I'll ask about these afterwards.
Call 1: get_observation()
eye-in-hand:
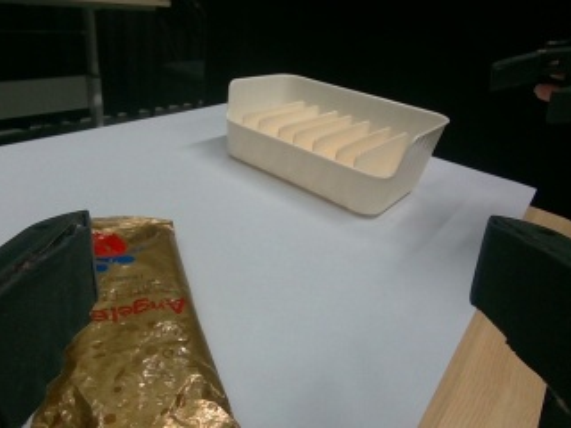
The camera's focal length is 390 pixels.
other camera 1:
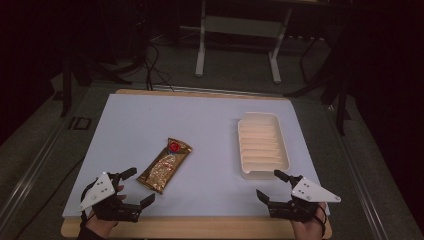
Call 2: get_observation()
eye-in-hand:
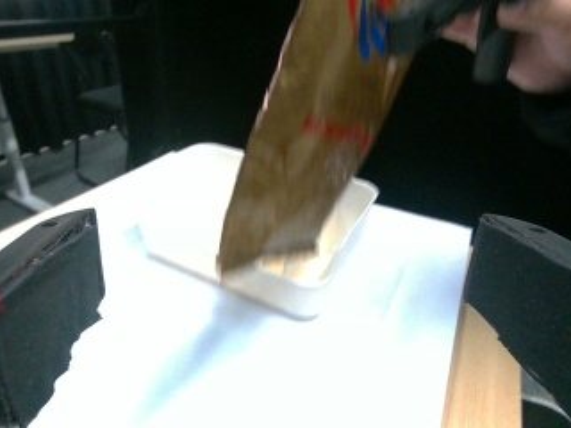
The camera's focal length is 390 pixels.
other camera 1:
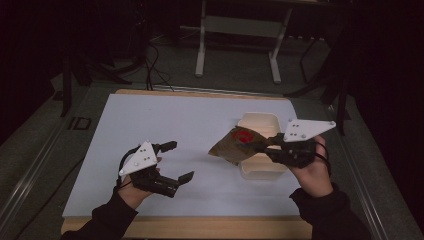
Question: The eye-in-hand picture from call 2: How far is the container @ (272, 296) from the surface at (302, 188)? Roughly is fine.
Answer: 0.18 meters.

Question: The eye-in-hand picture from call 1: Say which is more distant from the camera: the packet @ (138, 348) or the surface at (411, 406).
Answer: The surface at (411, 406).

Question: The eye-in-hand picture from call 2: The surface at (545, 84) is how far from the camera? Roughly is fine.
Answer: 0.30 meters.

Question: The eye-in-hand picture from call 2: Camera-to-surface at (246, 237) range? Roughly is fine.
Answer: 0.21 meters.

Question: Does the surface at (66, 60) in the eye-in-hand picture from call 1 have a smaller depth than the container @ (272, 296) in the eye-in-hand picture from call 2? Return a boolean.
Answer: False

